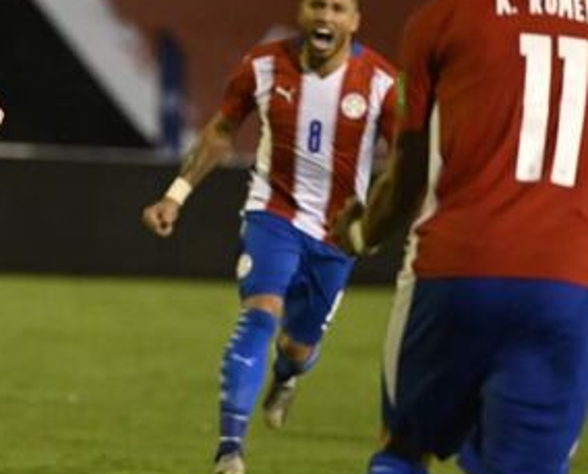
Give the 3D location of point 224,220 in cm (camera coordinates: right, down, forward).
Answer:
(-71, -17, 5823)

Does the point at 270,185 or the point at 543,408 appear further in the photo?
the point at 270,185

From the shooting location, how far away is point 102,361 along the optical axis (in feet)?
130

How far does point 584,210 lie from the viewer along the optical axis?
13.4 meters

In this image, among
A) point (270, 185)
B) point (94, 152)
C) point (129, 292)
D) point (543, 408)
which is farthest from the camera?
point (94, 152)

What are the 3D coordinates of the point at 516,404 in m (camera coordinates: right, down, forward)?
(0.51, 0.39, 13.11)

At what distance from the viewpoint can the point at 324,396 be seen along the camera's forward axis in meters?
35.8

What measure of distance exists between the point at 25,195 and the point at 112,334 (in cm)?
1375

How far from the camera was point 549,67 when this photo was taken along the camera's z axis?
13191mm

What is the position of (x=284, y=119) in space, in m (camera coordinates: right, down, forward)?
(-0.04, -0.55, 26.38)

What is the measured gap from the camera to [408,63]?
1332 cm

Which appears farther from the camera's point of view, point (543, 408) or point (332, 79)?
point (332, 79)

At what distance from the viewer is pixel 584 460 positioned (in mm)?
29164

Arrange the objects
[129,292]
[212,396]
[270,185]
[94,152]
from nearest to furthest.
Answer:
[270,185] < [212,396] < [129,292] < [94,152]

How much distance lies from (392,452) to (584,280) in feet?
2.19

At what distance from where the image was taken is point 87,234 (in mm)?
57986

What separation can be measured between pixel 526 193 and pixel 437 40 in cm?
42

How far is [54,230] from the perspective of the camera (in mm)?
57889

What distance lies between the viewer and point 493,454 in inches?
520

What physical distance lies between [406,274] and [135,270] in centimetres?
4441

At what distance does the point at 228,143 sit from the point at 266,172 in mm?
959

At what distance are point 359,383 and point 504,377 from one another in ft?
81.1
